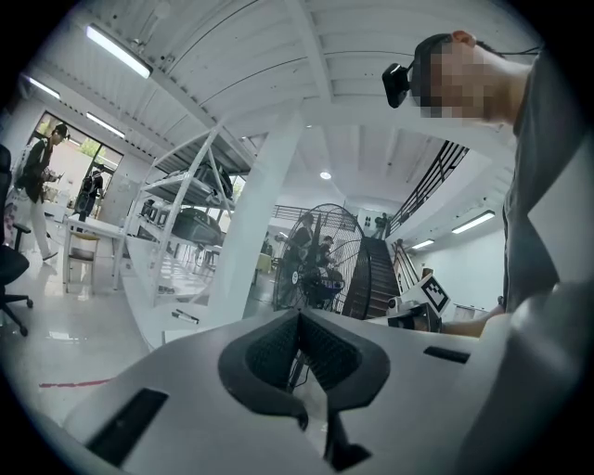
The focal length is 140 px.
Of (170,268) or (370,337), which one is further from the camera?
(170,268)

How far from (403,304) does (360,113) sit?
1.638 m

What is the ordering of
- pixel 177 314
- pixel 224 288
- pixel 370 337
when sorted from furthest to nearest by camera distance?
1. pixel 224 288
2. pixel 177 314
3. pixel 370 337

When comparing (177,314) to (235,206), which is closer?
(177,314)

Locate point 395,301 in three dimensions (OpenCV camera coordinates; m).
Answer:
(0.195, 0.127, 0.230)

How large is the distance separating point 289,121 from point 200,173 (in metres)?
1.007

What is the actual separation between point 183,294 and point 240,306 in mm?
485

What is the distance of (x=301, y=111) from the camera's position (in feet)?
4.043

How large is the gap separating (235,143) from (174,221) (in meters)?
0.788

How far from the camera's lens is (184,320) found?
53.7cm

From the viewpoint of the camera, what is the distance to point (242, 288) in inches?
43.11

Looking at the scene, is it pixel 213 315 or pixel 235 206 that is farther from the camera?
pixel 235 206

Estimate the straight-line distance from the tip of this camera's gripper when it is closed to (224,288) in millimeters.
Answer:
1097

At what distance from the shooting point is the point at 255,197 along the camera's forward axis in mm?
1069

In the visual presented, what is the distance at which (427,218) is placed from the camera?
7.457 feet

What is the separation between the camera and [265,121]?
4.916ft

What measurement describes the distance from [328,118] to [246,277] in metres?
1.797

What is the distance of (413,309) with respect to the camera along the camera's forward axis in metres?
0.170

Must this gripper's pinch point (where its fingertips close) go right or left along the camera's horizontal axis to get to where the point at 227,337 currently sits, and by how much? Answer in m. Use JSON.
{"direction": "left", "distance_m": 0.046}

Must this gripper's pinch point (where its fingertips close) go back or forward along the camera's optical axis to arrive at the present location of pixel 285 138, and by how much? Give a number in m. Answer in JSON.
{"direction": "forward", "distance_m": 1.085}

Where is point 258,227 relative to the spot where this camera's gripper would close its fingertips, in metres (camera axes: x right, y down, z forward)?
(-0.333, -0.138, 1.037)

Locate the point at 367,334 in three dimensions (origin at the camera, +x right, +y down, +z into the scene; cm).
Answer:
(3.8, 5.3, 6.3)

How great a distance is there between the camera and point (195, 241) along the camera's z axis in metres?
0.916

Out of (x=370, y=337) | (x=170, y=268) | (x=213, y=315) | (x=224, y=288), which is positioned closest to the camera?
(x=370, y=337)

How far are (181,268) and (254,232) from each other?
112.6 cm

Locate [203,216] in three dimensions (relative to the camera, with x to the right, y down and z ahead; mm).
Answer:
(-724, -165, 962)

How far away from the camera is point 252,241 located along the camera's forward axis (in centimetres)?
111.9
